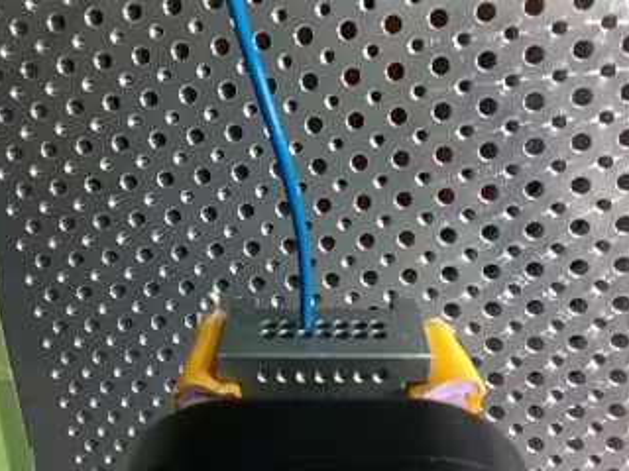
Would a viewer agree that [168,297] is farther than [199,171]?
Yes

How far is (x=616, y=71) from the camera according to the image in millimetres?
260

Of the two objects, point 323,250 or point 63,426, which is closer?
point 323,250

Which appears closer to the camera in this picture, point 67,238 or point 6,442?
point 67,238

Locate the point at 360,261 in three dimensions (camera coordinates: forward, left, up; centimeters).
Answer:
(30.3, -2.4, -1.4)

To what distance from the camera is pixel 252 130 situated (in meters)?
0.29

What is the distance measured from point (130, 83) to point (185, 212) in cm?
6.9

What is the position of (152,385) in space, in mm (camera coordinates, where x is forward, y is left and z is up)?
(345, 95, -88)

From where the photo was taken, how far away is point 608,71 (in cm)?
26.2

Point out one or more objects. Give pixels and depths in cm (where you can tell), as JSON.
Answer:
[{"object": "blue cable", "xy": [284, 165]}, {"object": "dark grey connector", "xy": [325, 344], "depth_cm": 11.2}]

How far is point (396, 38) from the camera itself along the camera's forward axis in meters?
0.27

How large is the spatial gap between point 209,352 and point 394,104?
190mm

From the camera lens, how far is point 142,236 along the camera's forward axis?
0.32 meters

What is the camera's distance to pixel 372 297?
308mm

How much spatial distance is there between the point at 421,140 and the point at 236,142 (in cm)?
9.0

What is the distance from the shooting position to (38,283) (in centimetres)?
33.6

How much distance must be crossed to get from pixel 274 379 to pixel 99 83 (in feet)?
0.77

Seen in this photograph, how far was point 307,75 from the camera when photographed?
28.4cm
